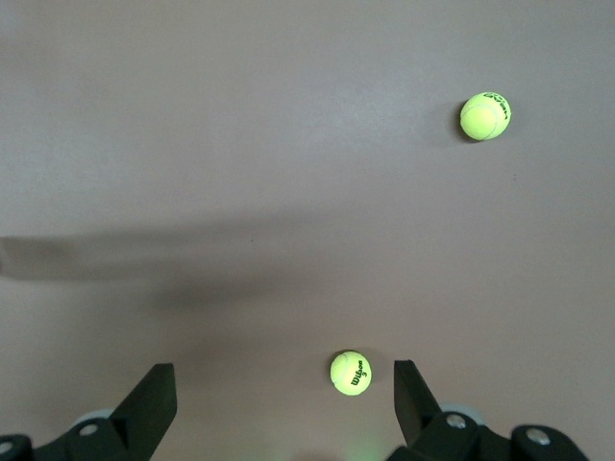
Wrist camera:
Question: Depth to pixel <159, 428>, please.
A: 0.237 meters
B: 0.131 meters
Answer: B: 0.131 meters

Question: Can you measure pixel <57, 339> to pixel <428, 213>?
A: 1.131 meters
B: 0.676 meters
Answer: B: 0.676 meters

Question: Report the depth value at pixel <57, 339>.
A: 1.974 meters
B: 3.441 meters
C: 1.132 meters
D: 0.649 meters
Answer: D: 0.649 meters

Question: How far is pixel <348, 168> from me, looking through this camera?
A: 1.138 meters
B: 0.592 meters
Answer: B: 0.592 meters

